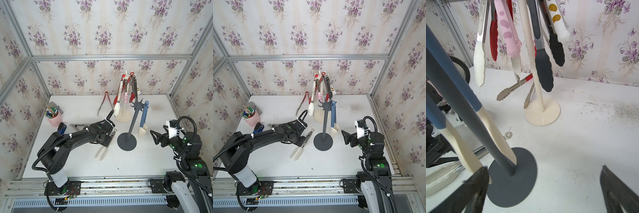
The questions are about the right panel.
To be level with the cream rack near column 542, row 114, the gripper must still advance 33.6 cm.
